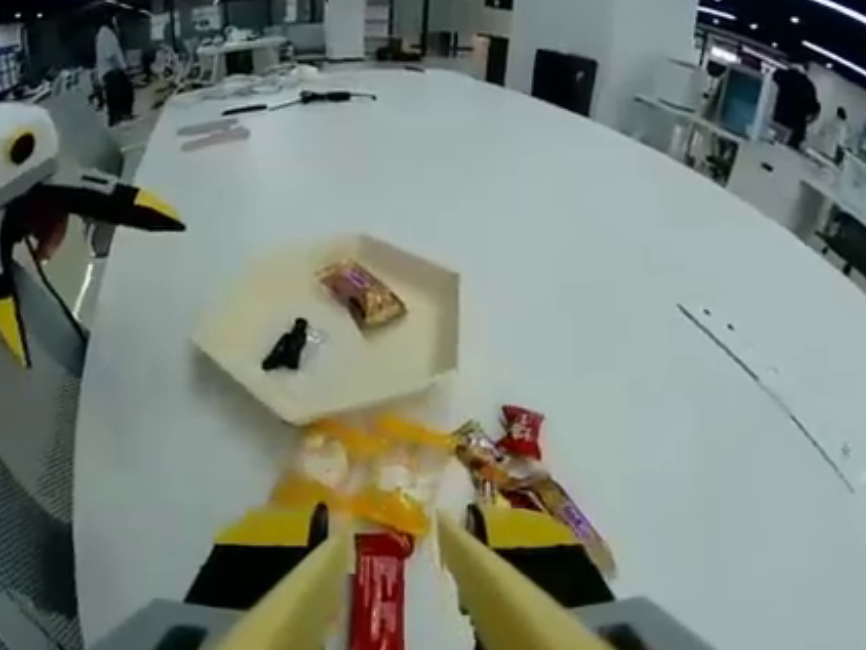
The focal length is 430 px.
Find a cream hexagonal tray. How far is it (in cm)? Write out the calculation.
Location: (353, 368)
Edge pixels: (212, 358), (458, 293)
Span in the image = √((458 - 212)² + (358 - 293)²) = 254 px
Real span ≈ 20.6 cm
Distance = focal length × real span / span in the image = 430 × 20.6 / 254 = 34.9 cm
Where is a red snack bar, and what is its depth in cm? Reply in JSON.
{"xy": [376, 644], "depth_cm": 16.2}
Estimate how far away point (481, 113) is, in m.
1.002
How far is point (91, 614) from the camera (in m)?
0.155
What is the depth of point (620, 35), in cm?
208.4
